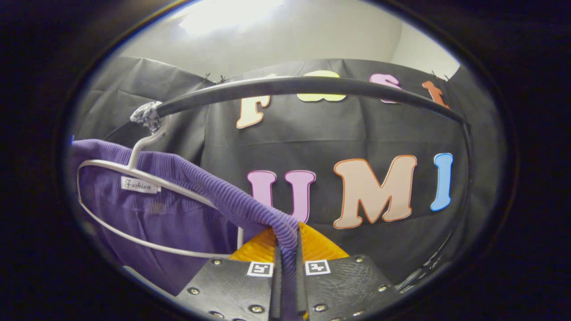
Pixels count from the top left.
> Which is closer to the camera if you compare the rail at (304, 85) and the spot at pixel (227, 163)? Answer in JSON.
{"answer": "rail at (304, 85)"}
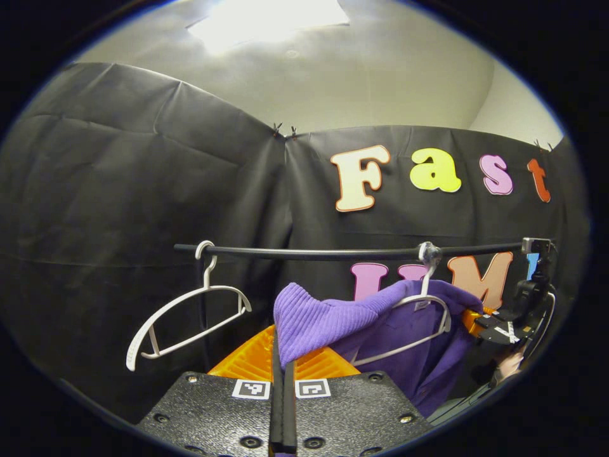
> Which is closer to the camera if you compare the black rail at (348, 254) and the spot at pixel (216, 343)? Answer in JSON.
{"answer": "black rail at (348, 254)"}
